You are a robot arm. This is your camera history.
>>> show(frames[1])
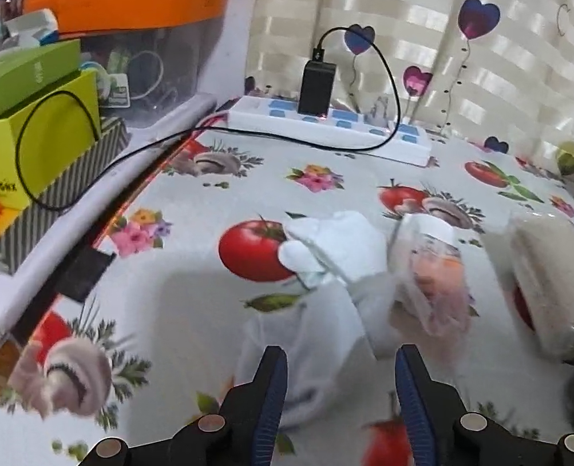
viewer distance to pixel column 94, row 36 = 35 centimeters
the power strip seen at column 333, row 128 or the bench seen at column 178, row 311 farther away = the power strip
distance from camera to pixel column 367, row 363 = 16 centimeters
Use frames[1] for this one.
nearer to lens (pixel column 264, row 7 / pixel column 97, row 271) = pixel column 97, row 271
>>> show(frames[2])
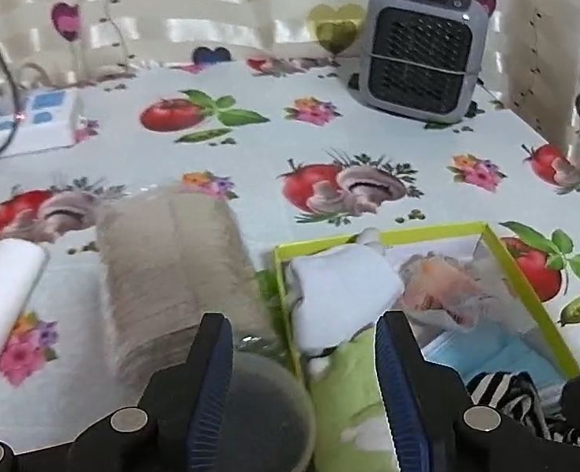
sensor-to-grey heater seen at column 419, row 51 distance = 43 centimeters
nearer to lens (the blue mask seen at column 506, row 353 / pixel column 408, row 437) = pixel column 408, row 437
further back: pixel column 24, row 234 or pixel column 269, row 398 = pixel column 24, row 234
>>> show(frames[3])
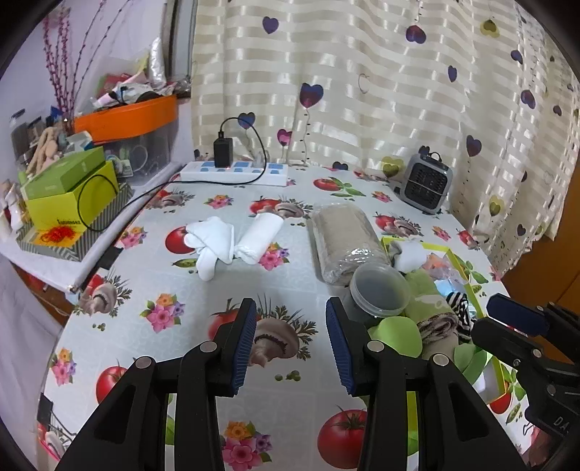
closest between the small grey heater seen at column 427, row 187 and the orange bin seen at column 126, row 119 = the orange bin
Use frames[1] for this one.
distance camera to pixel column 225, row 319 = 21 centimeters
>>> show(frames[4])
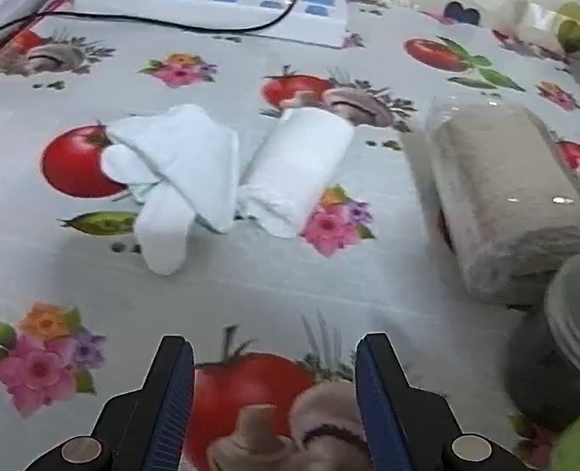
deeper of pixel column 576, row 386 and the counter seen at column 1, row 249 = the counter seen at column 1, row 249
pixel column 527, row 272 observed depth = 24 centimeters
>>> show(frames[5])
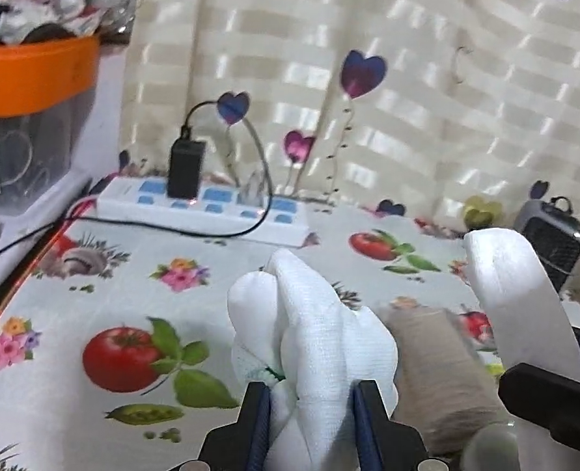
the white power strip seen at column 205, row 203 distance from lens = 47 centimeters
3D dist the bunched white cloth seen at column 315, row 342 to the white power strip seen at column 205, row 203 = 39 centimeters
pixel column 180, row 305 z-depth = 35 centimeters
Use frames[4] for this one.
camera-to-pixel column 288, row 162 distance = 29 centimeters
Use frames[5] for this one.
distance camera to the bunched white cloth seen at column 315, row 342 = 11 centimeters
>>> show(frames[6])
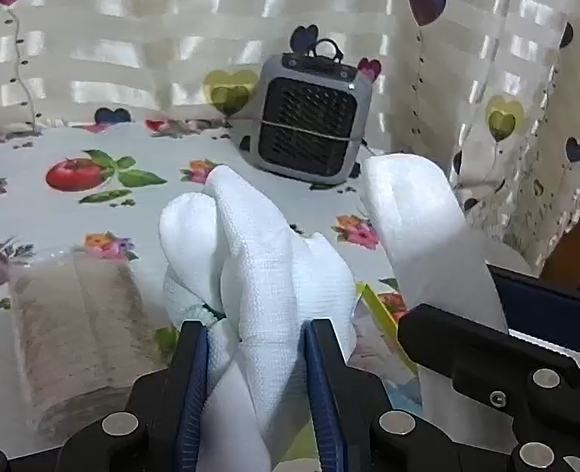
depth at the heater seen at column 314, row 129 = 47 centimeters
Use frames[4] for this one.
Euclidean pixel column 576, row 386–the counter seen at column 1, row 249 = 28 centimeters
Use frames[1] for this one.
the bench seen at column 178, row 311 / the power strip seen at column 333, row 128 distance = 29 centimeters
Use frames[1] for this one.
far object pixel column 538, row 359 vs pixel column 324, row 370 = pixel column 538, row 359
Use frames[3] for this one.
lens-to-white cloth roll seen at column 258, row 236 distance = 32 centimeters
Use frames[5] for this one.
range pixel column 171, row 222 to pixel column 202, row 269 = 8 centimeters
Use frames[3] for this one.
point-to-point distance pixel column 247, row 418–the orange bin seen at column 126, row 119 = 56 centimeters
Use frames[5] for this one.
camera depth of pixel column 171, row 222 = 45 centimeters
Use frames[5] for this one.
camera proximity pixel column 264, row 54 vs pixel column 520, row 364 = pixel column 520, row 364
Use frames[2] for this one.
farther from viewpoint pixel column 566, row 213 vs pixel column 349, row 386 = pixel column 566, row 213
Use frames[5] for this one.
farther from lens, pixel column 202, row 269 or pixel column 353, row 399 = pixel column 202, row 269
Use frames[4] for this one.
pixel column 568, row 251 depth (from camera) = 23 centimeters
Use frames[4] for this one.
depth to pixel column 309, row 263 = 27 centimeters
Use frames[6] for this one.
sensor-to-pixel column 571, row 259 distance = 93 centimeters
